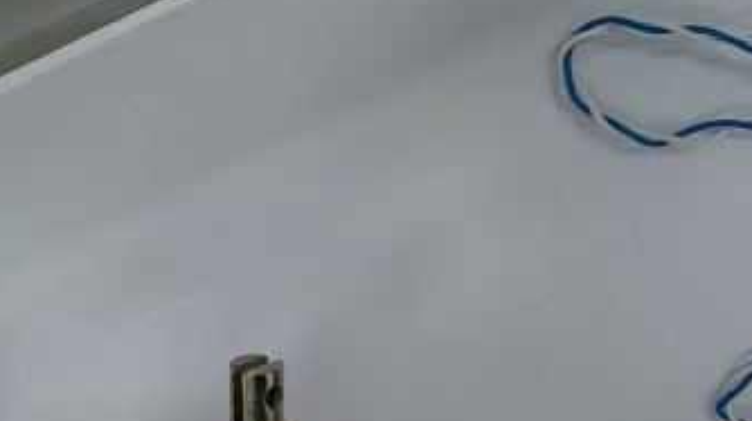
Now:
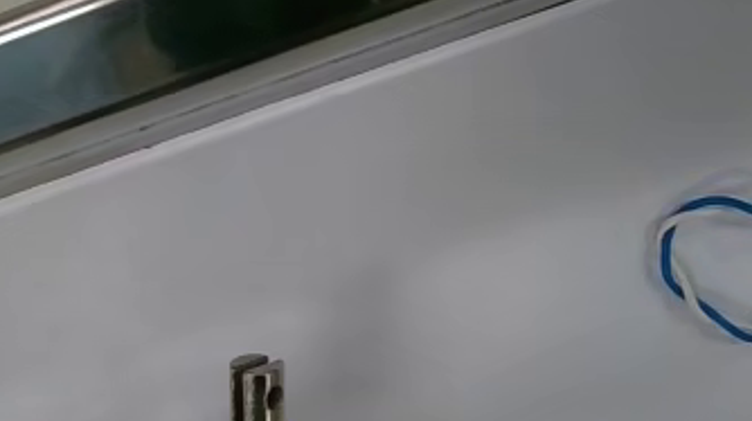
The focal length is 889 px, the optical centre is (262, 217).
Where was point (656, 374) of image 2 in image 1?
[577, 190]
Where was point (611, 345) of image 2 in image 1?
[535, 167]
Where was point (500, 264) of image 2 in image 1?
[432, 103]
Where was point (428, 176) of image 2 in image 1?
[360, 29]
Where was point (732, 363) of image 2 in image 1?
[639, 172]
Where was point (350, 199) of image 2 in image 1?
[296, 56]
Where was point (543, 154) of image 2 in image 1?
[452, 0]
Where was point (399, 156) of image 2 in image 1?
[333, 13]
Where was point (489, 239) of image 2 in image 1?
[419, 81]
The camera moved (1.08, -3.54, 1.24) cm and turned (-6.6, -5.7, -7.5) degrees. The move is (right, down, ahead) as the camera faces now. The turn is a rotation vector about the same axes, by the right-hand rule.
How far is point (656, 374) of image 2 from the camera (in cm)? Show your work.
Match in image 1: (577, 190)
Lens distortion: small
Without the rotation = (577, 190) rotated by (6.6, 5.7, 7.5) degrees = (691, 133)
Parallax in y = 133 - 374 = -241 px
Pixels from centre = 133 - 217 = -84 px
Depth = (focal length * move down - pixels from centre * move ahead) / parallax = (889 * (-3.54) - (-84) * 1.24) / (-241) = (-3147.06 - (-104.16)) / (-241) = -3042.9 / (-241) = 12.6 cm
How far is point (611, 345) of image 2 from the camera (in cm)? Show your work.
Match in image 1: (535, 167)
Lens distortion: small
Without the rotation = (535, 167) rotated by (6.6, 5.7, 7.5) degrees = (650, 104)
Parallax in y = 104 - 345 = -241 px
Pixels from centre = 104 - 217 = -113 px
Depth = (focal length * move down - pixels from centre * move ahead) / parallax = (889 * (-3.54) - (-113) * 1.24) / (-241) = (-3147.06 - (-140.12)) / (-241) = -3006.94 / (-241) = 12.5 cm
